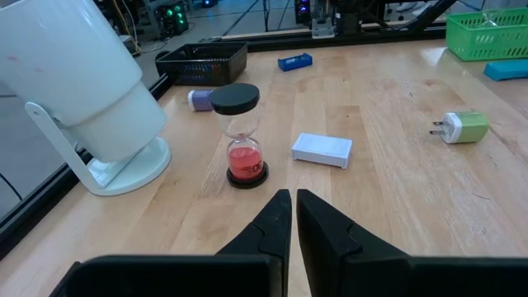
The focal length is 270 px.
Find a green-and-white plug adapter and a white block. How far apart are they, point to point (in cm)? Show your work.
Green-and-white plug adapter: pixel (464, 126), depth ≈ 27.6 cm
White block: pixel (319, 148), depth ≈ 29.1 cm
Gap across the image ≈ 15.1 cm
Depth gap = 29.1 − 27.6 = 1.5 cm
Distance = √(gap across the image² + depth gap²) = √(15.1² + 1.5²) = 15.2 cm
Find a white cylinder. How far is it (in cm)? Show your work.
Location: (70, 70)
Edges: (36, 102), (121, 43)
Span in pixels = √((121 − 36)² + (102 − 43)²) = 103 px
Physical span ≈ 8.9 cm
Distance = focal length × physical span / span in pixels = 270 × 8.9 / 103 = 23.3 cm
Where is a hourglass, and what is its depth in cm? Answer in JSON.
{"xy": [233, 99], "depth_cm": 22.9}
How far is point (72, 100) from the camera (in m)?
0.227
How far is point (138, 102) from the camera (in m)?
0.274
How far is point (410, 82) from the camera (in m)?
0.423
